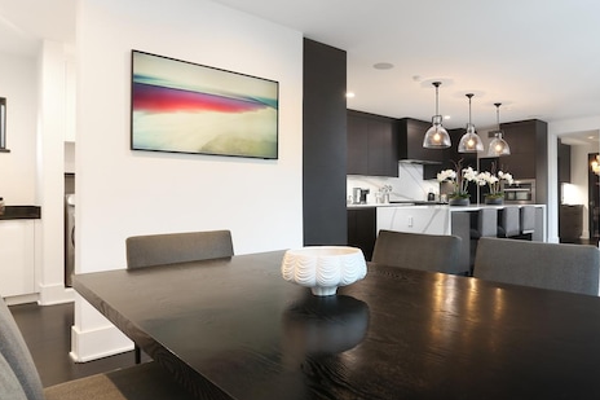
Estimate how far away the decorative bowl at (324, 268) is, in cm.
117.8
